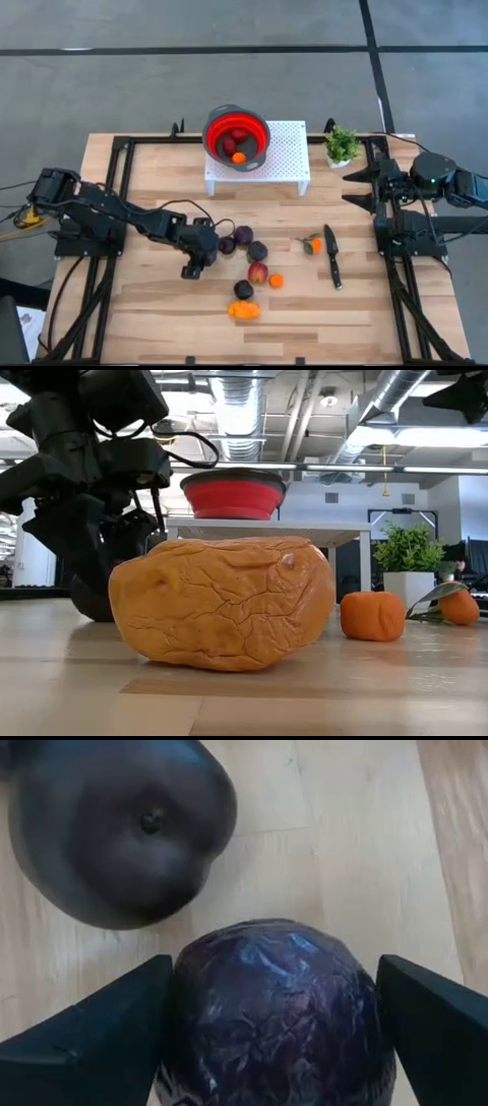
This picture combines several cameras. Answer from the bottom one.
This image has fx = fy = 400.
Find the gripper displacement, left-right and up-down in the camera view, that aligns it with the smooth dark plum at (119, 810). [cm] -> left by 4cm and up by 4cm
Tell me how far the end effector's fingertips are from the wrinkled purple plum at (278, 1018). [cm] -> 3cm
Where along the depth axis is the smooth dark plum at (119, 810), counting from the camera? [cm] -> 9cm
